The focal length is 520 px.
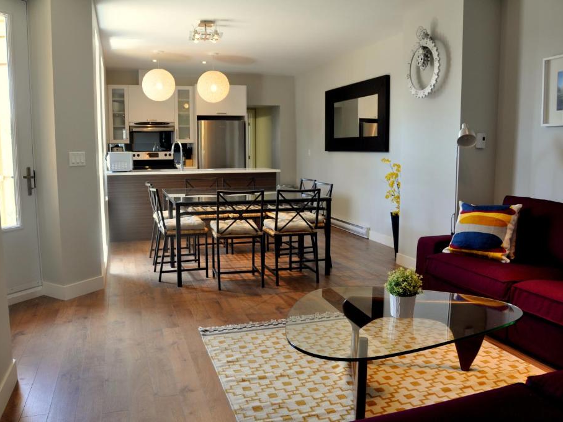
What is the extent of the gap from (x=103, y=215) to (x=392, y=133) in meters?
3.52

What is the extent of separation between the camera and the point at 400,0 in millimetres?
4728

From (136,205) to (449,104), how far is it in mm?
4065

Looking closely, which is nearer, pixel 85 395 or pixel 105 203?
pixel 85 395

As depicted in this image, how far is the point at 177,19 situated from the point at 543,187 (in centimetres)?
384

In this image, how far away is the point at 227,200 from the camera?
15.1 feet

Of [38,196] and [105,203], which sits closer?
[38,196]

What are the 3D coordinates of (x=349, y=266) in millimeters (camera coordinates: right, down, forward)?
(698, 568, 5286)

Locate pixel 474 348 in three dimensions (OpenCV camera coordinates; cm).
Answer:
(103, 74, 277)

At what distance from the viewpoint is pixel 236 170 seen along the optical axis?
735 cm

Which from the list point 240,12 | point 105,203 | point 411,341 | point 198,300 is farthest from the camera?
point 105,203

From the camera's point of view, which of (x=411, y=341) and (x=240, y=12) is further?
(x=240, y=12)

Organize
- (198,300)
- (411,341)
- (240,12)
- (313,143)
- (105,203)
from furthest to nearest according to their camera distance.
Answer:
(313,143) > (105,203) > (240,12) > (198,300) > (411,341)

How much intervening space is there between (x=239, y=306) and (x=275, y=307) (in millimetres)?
280

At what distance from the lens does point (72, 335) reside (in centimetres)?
335

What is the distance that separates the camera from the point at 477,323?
238cm

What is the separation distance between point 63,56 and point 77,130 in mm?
580

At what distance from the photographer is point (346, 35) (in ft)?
20.3

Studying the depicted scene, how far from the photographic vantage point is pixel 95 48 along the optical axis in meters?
5.06

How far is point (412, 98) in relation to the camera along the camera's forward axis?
5038mm

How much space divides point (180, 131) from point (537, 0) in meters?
6.11

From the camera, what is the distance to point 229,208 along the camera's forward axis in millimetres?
5170

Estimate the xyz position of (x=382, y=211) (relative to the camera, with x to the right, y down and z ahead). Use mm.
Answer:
(1298, 12, 6636)
